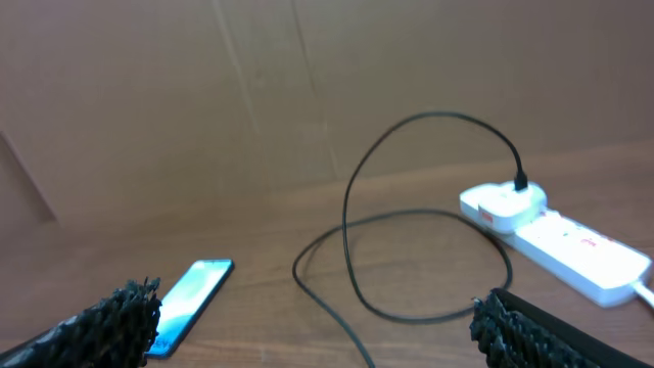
Taken left-right from the claw, the phone is located 18.4 centimetres left.
To be level with the phone, the gripper must still advance 25.6 centimetres.
